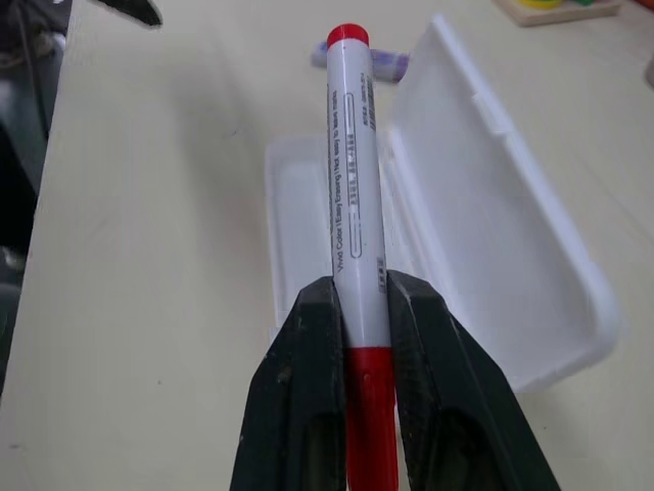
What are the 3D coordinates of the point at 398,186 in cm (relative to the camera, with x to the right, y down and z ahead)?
(4.9, -3.9, 26.2)

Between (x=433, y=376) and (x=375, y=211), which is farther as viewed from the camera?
(x=375, y=211)

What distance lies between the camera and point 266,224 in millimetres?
249

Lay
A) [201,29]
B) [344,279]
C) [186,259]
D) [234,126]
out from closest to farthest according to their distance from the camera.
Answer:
[344,279] → [186,259] → [234,126] → [201,29]

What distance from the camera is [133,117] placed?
30.3cm

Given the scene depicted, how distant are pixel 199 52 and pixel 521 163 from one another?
12.27 inches

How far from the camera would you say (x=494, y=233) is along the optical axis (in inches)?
6.70

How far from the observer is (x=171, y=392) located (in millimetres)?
192

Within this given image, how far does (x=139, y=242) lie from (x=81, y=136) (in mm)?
114

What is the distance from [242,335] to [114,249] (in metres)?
0.10

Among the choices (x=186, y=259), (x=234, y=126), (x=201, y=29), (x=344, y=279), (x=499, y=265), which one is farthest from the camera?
(x=201, y=29)

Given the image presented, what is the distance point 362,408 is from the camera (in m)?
0.08

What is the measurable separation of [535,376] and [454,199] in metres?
0.09

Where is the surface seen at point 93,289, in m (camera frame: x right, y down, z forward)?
(-0.127, 0.024, 0.221)

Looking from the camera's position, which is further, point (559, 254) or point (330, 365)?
point (559, 254)

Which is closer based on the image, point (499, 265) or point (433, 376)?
point (433, 376)

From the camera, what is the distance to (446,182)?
0.21 meters

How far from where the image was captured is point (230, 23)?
384 mm

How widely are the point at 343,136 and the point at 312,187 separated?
0.520 ft

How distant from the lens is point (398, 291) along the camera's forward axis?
8.5 cm

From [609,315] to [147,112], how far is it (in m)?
0.32

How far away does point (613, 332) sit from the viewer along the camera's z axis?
0.376 ft

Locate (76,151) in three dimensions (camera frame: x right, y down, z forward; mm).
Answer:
(-174, -67, 280)
